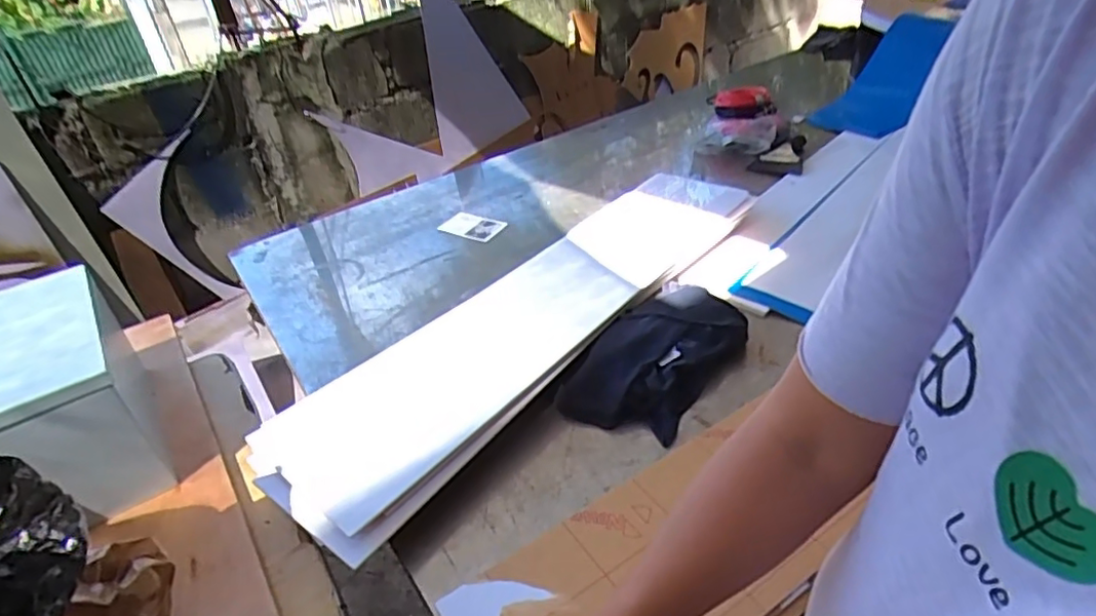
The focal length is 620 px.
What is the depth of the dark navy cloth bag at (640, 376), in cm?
90.4
